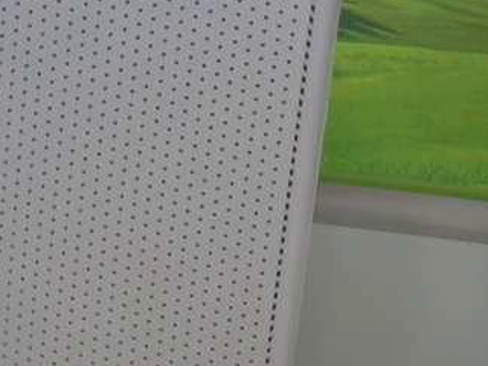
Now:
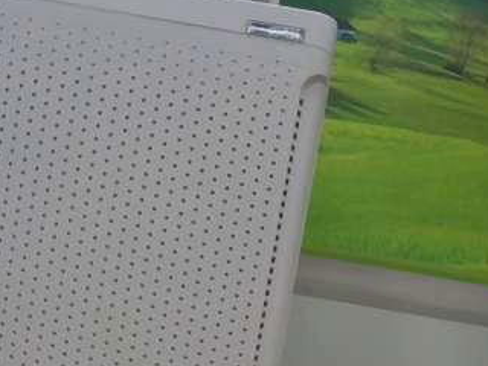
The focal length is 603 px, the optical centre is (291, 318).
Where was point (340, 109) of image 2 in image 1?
[355, 31]
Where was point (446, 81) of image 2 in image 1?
out of view
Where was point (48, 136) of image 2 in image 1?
[62, 35]
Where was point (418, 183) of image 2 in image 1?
[438, 103]
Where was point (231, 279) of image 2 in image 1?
[253, 171]
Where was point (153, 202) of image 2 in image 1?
[171, 96]
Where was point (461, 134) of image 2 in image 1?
[480, 50]
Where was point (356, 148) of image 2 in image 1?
[372, 70]
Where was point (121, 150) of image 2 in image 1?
[136, 44]
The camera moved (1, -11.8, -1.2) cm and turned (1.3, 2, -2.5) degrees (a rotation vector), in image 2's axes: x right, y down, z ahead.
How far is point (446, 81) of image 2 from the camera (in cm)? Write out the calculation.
Same point in image 1: out of view, so can't triangulate
Depth: about 122.0 cm
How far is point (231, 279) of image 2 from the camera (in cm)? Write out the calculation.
Same point in image 1: (253, 171)
Lens distortion: small
With the camera's turn undone = (253, 171) rotated by (-1.3, -2, 2.5) degrees = (238, 183)
Shift in y = 183 - 279 = -96 px
Pixels from centre = 183 - 318 = -135 px
Depth = (focal length * move down - pixels from centre * move ahead) / shift = (603 * (-11.8) - (-135) * (-1.2)) / (-96) = (-7115.4 - 162) / (-96) = -7277.4 / (-96) = 75.8 cm
